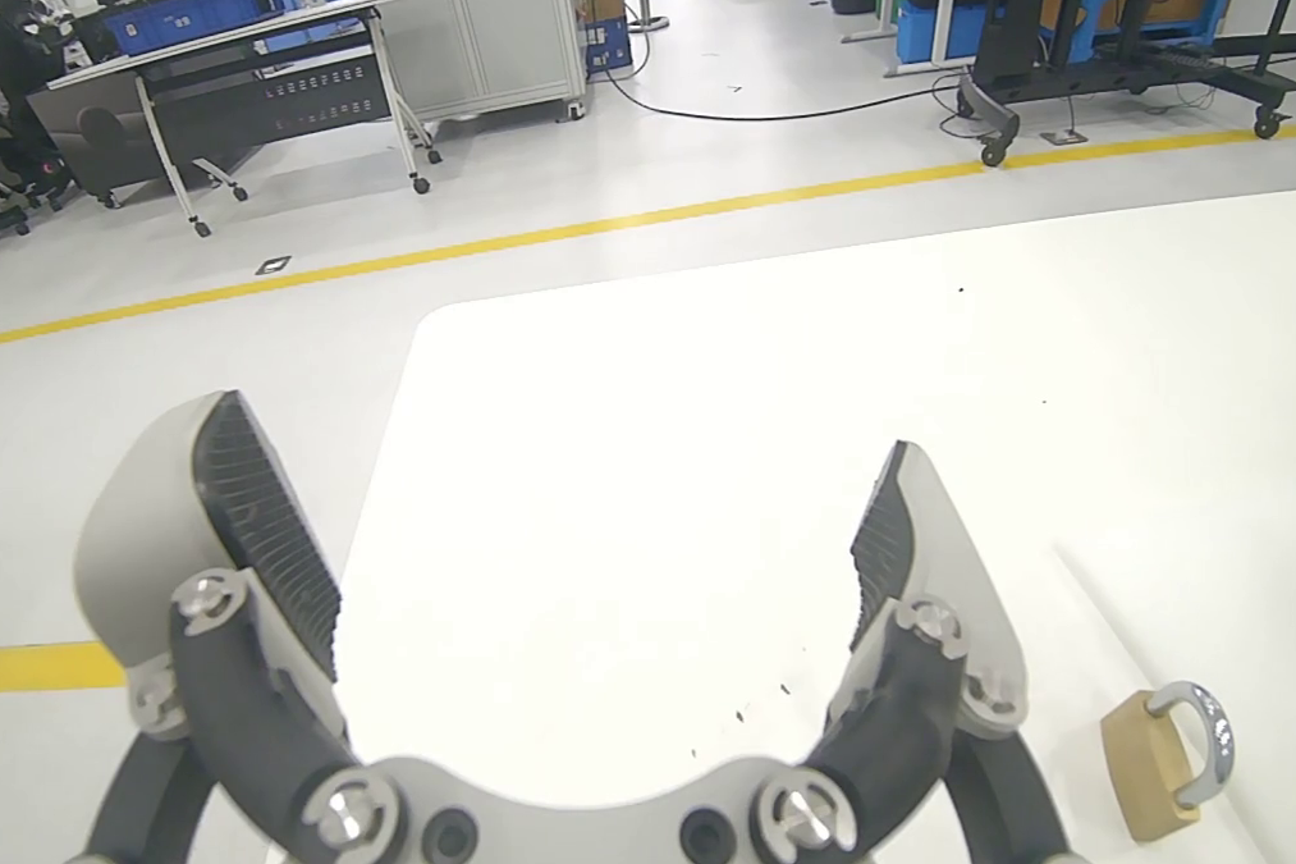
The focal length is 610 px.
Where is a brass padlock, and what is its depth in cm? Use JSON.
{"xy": [1154, 784], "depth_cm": 19.5}
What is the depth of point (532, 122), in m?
2.906
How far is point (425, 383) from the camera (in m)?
0.448
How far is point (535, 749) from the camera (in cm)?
26.6
